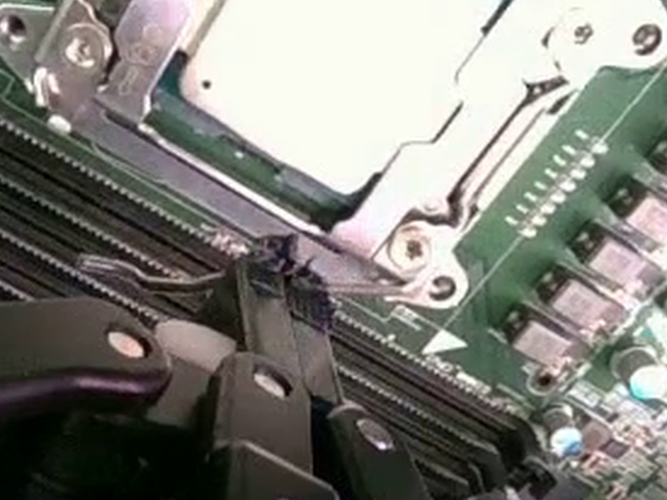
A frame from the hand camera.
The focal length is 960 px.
What's the camera depth reading for the surface at (297, 64) (mm)?
Answer: 167 millimetres
Is the camera closer to the surface at (454, 37) than to the surface at (18, 355)? Reply YES or NO.
Answer: NO
Tell me which of the surface at (224, 338) and the surface at (156, 246) is more distant from the lens.
Answer: the surface at (156, 246)
which of the surface at (47, 496) and the surface at (636, 450) does the camera see from farther away
Answer: the surface at (636, 450)
What's the as-the-crow-flies distance from the surface at (297, 64) to the surface at (224, 338) (mm)?
Answer: 54 millimetres
